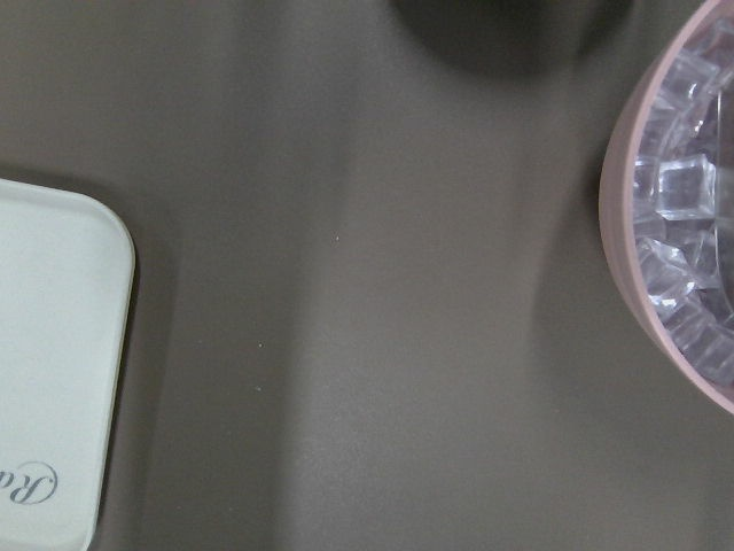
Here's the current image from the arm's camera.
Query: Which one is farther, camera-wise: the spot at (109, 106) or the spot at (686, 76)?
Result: The spot at (109, 106)
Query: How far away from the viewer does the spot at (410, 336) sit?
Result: 302 mm
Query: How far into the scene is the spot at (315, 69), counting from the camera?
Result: 288 mm
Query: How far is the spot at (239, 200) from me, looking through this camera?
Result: 296 mm
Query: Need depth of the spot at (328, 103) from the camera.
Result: 290 mm
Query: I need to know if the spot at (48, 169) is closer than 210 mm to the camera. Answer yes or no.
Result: No
